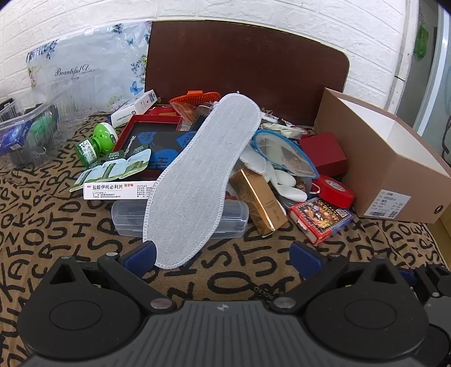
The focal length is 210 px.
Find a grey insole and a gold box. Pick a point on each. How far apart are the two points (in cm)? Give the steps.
Grey insole: at (197, 175), depth: about 21.1 cm
Gold box: at (261, 203), depth: about 23.1 cm
Gap across the image: about 7.4 cm
Depth gap = 23.1 - 21.1 = 2.0 cm
Total distance = sqrt(gap across the image^2 + depth gap^2) = sqrt(7.4^2 + 2.0^2) = 7.7 cm
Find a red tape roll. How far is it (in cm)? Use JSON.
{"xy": [335, 192], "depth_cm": 26.3}
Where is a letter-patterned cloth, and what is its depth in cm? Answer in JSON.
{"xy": [70, 226], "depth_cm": 21.1}
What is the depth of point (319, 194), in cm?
27.8
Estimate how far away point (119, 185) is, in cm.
20.4
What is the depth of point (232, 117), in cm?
23.4
